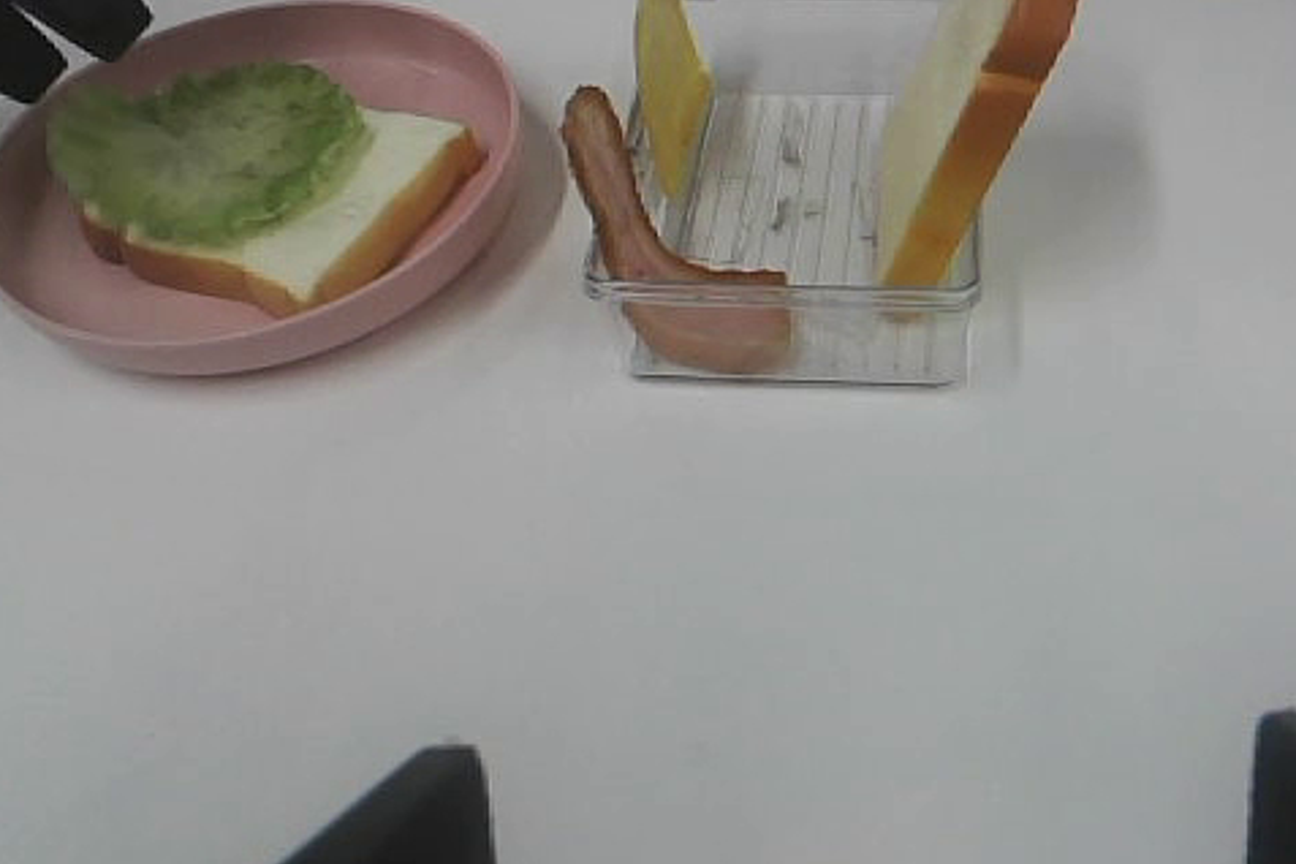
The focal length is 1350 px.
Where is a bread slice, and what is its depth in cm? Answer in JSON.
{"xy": [346, 240], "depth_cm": 49.7}
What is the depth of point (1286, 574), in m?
0.420
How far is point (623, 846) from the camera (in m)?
0.371
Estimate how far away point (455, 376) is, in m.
0.488
